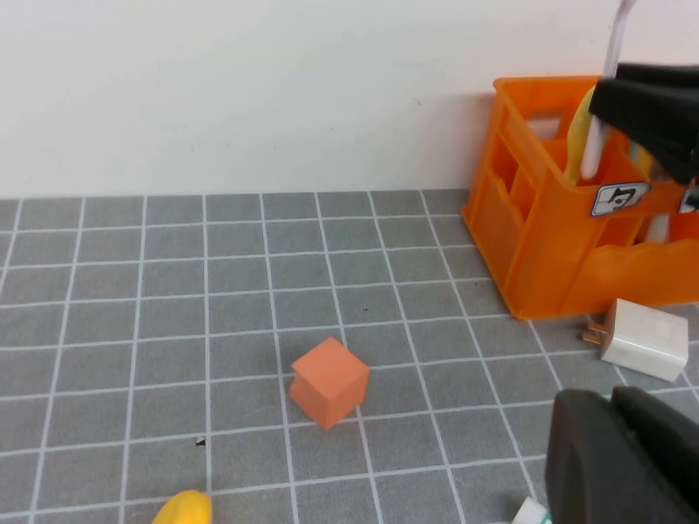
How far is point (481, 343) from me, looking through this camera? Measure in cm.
51.2cm.
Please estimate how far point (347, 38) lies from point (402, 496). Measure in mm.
340mm.
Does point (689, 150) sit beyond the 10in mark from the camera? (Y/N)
Y.
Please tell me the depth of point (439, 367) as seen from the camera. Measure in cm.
49.2cm.
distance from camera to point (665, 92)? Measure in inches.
15.2in.
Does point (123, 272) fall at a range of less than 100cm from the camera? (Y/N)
Y.
